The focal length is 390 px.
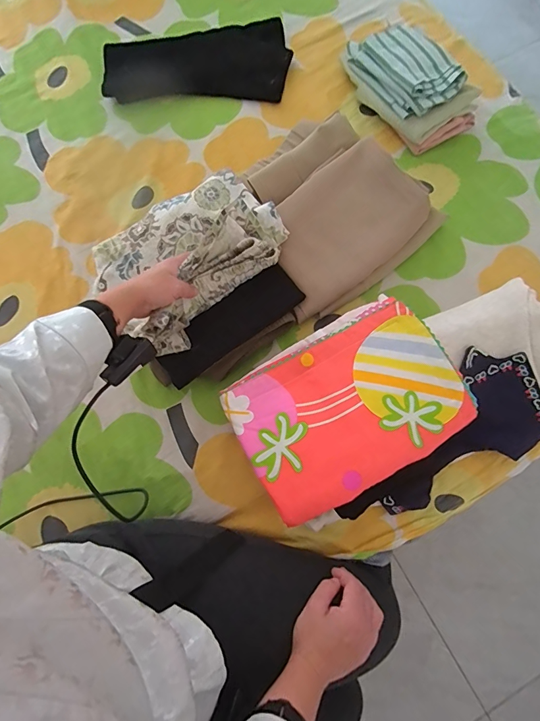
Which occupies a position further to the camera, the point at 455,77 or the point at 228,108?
the point at 228,108

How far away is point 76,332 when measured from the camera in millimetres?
434

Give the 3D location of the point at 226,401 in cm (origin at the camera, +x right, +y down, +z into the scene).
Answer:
(-6.2, 5.7, 55.5)

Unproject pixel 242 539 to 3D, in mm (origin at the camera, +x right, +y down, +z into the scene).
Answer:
(-38, 248, 546)

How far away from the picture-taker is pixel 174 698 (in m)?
0.338

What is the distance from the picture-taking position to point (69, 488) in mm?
608

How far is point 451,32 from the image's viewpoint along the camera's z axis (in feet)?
2.732

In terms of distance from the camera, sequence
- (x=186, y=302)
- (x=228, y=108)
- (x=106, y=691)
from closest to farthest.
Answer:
1. (x=106, y=691)
2. (x=186, y=302)
3. (x=228, y=108)

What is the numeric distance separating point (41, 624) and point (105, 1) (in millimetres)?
1190

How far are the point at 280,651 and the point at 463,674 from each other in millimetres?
863

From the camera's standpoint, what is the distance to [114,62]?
81.0 centimetres

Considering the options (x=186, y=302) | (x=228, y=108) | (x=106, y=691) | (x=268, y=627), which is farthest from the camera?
(x=228, y=108)

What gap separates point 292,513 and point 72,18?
3.721 feet

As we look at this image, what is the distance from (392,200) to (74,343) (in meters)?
0.526

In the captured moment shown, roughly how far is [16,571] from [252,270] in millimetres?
473

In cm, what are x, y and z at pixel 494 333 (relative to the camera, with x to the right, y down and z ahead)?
(33.0, -4.0, 57.9)

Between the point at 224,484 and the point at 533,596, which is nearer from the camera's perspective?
the point at 224,484

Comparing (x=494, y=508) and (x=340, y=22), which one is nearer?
(x=340, y=22)

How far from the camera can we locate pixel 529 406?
0.586 metres

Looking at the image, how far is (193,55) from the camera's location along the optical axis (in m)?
0.798

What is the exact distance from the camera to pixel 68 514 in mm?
601

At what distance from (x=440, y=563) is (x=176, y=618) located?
909 mm

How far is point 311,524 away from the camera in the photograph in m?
0.560
